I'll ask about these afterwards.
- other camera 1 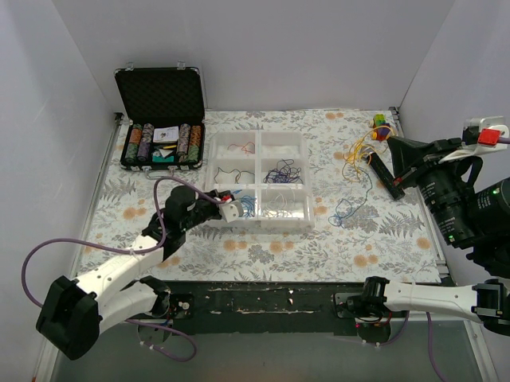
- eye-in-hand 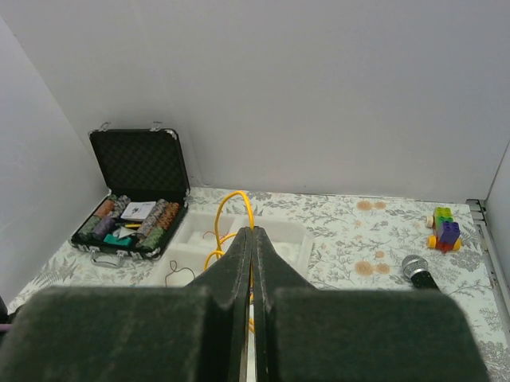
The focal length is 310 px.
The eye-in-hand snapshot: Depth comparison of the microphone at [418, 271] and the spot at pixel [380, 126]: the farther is the spot at pixel [380, 126].
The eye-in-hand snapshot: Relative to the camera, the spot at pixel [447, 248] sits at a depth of 68.5 centimetres.
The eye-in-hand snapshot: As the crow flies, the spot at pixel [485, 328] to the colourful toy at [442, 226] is 20.5 centimetres.
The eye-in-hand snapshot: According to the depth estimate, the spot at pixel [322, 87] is 71.4 centimetres from the camera.
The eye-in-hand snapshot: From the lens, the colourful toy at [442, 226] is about 67.3 centimetres away.
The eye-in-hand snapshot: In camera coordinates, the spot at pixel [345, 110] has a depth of 73.5 centimetres.
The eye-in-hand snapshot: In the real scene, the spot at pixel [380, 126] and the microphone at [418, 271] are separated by 33.8 centimetres, point to point.
